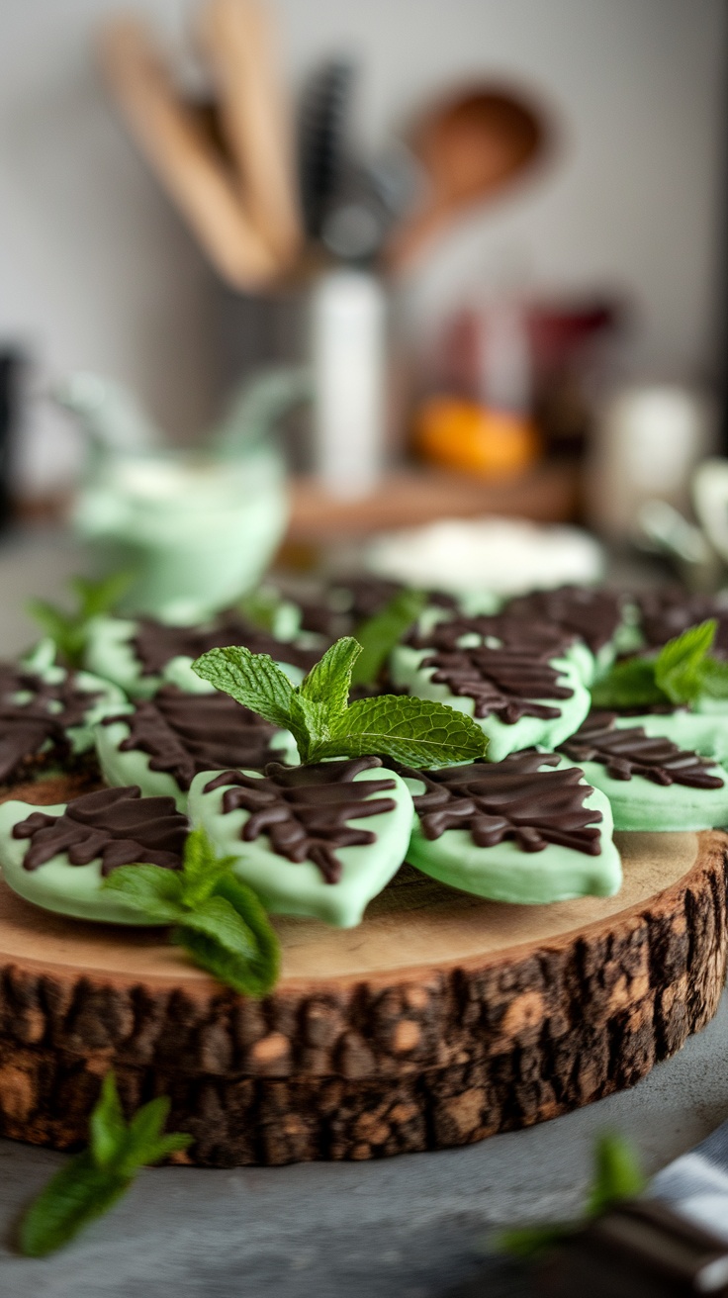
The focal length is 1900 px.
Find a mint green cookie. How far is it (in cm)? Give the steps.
Location: (305, 874)
Edge pixels: (191, 819), (402, 861)
Apparent span = √((402 - 191)² + (861 - 819)²) = 215 px
True span ≈ 4.8 cm
Distance from the camera = focal length · true span / apparent span = 1900 · 4.8 / 215 = 42.4 cm
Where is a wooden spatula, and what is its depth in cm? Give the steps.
Location: (184, 157)
Edge pixels: (107, 25), (257, 287)
Apparent span = √((257 - 107)² + (287 - 25)²) = 302 px
True span ≈ 17.1 cm
Distance from the camera = focal length · true span / apparent span = 1900 · 17.1 / 302 = 107.6 cm
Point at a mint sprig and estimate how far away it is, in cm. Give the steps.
Location: (337, 716)
Edge pixels: (192, 665), (483, 753)
Apparent span = √((483 - 192)² + (753 - 665)²) = 304 px
True span ≈ 7.5 cm
Distance from the camera = focal length · true span / apparent span = 1900 · 7.5 / 304 = 46.9 cm
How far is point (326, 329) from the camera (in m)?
1.09
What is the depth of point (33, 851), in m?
0.45
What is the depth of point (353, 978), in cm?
43.1
